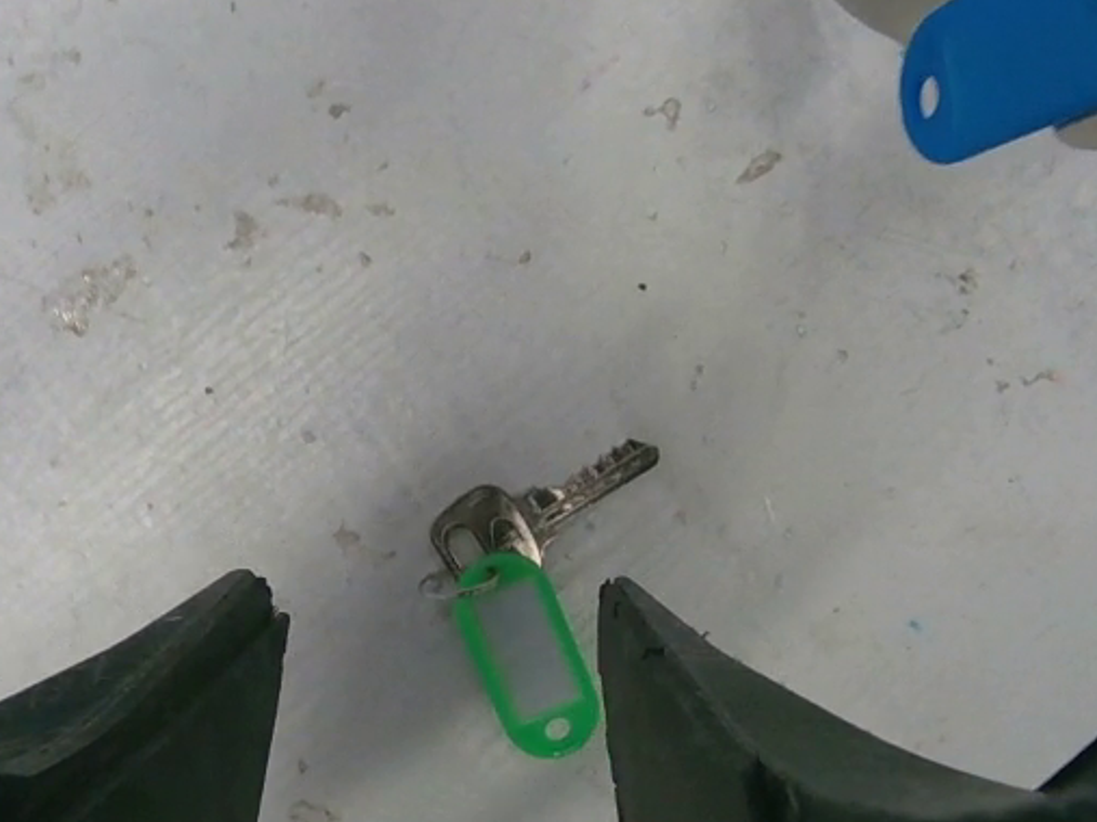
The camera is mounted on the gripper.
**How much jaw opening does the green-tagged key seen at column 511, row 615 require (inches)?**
0.9 inches or so.

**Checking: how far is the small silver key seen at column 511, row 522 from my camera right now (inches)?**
That's 8.1 inches.

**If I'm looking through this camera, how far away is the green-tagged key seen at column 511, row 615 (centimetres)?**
The depth is 20.6 centimetres.

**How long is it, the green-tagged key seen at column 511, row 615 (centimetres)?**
About 4.9 centimetres, I think.

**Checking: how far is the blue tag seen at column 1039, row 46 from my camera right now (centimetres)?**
Roughly 12.1 centimetres.

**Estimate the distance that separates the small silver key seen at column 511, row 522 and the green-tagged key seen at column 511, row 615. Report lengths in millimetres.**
~20 millimetres

